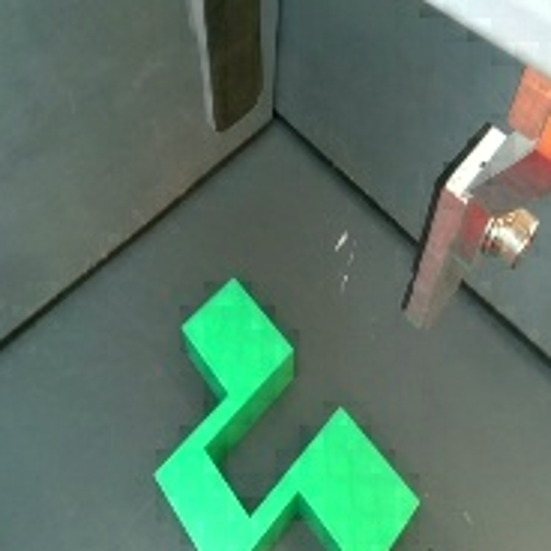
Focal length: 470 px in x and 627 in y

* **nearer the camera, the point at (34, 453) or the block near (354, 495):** The block near (354, 495)
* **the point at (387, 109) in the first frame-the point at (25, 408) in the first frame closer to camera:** The point at (25, 408) in the first frame
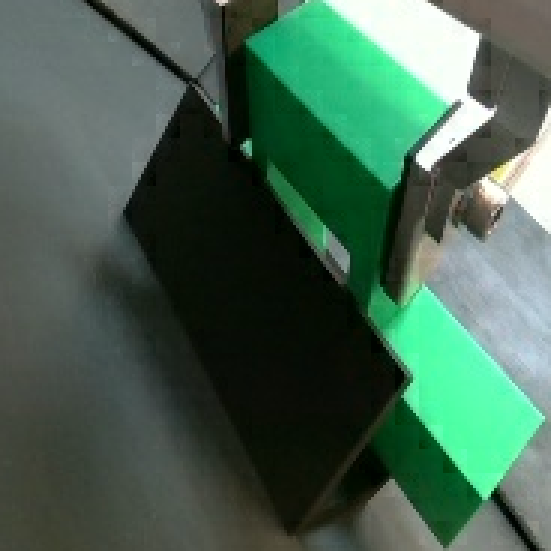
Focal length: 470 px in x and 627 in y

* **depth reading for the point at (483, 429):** 140 millimetres
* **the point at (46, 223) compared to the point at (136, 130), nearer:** The point at (46, 223)
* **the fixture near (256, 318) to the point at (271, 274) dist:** 12 millimetres
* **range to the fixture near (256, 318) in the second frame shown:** 151 millimetres
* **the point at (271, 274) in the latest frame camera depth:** 149 millimetres
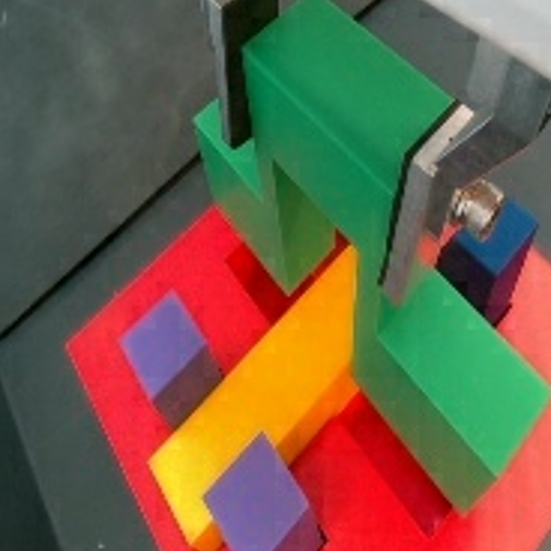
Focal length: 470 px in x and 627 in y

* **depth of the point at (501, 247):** 202 millimetres
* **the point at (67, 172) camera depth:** 370 millimetres
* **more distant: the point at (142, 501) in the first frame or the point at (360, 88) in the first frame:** The point at (360, 88) in the first frame
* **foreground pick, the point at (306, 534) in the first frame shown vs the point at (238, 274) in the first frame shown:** The point at (306, 534) in the first frame shown
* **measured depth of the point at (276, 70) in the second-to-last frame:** 136 millimetres
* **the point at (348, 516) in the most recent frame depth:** 219 millimetres
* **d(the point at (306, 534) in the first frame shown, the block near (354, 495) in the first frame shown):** 40 millimetres
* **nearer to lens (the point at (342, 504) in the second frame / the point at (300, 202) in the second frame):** The point at (342, 504) in the second frame
